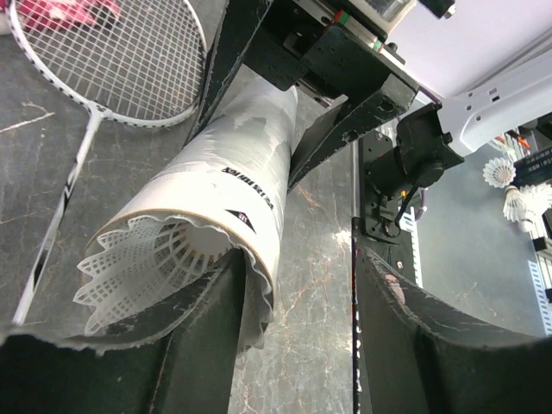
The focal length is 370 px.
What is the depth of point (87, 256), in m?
0.12
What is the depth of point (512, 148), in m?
0.95
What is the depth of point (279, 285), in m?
0.42
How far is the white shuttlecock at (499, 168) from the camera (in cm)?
81.7
